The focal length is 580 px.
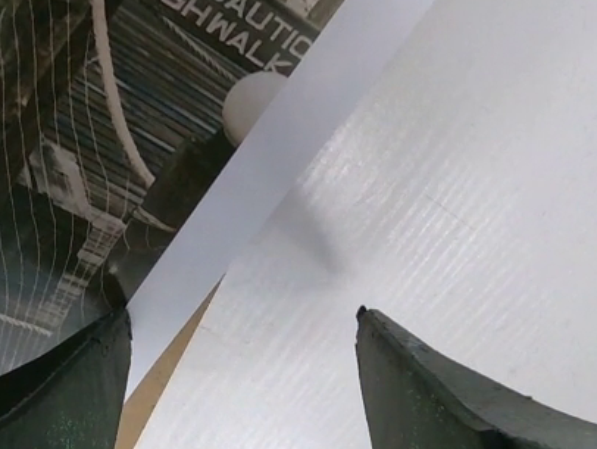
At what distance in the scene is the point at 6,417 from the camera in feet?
0.245

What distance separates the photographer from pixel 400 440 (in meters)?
0.107

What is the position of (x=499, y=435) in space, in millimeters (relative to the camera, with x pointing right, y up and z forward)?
(25, -26, 72)

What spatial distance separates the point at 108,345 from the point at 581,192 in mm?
138

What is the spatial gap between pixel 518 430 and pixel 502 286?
0.114 m

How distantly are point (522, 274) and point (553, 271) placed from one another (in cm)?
1.0

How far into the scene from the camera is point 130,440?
17.6cm

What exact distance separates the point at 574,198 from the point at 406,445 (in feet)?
0.338

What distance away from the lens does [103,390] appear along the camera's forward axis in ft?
0.382

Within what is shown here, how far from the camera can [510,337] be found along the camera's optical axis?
19.4 centimetres

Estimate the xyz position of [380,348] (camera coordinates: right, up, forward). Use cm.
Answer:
(1.7, -2.7, 12.4)

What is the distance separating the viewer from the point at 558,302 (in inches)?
7.52

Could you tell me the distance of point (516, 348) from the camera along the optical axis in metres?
0.196

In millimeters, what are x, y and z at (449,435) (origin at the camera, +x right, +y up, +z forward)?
(21, -30, 82)

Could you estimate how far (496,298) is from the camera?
0.185m

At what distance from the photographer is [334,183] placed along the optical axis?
159 mm

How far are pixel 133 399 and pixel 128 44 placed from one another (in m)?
0.099
